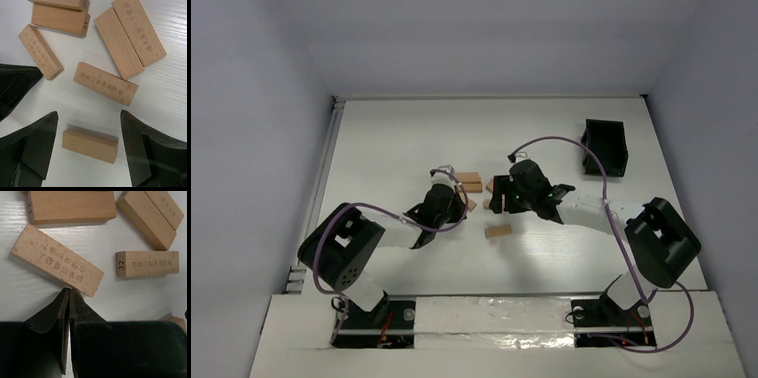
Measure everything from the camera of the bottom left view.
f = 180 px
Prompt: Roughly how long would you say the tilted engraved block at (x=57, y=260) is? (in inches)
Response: It comes to about 2.9 in.

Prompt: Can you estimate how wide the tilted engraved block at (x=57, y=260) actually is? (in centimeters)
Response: Approximately 2.5 cm.

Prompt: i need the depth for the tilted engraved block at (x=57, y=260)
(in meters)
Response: Its depth is about 0.138 m.

